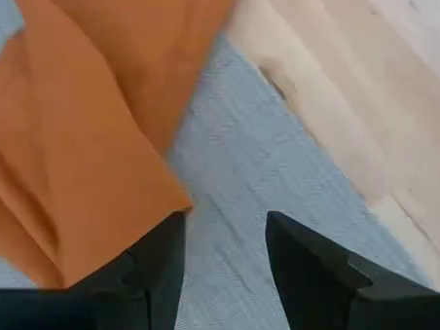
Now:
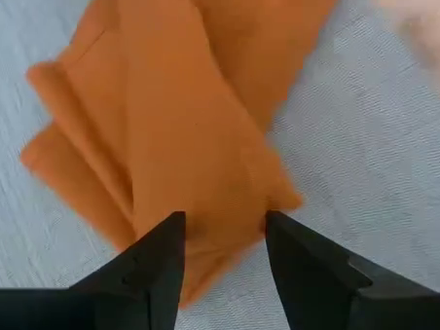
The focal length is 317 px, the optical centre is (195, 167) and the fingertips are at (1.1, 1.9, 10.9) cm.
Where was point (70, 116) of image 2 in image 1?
out of view
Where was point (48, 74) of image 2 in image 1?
out of view
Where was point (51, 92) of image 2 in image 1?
out of view
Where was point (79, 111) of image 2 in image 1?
out of view
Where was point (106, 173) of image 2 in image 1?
[27, 215]
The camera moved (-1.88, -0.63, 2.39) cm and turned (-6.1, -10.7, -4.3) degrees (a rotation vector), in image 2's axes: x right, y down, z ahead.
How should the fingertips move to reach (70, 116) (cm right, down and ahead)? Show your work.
Same point in image 1: out of view, so can't triangulate
Depth by eye ≈ 17.5 cm
Right of the camera = (x - centre x) · depth / focal length = (70 - 195) · 17.5 / 317 = -6.9 cm
Down from the camera = (y - centre y) · depth / focal length = (116 - 167) · 17.5 / 317 = -2.8 cm
From the fingertips = (right, down, depth) - fingertips = (-6.9, -2.8, 17.5) - (1.1, 1.9, 10.9) = (-8.0, -4.7, 6.6) cm
If I closed now, would that point be between the fingertips? no
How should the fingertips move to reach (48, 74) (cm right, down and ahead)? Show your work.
Same point in image 1: out of view, so can't triangulate
Depth by eye ≈ 17.8 cm
Right of the camera ≈ -8.4 cm
Down from the camera ≈ -5.3 cm
From the fingertips = (right, down, depth) - fingertips = (-8.4, -5.3, 17.8) - (1.1, 1.9, 10.9) = (-9.5, -7.2, 6.9) cm
If I closed now, would that point be between the fingertips? no
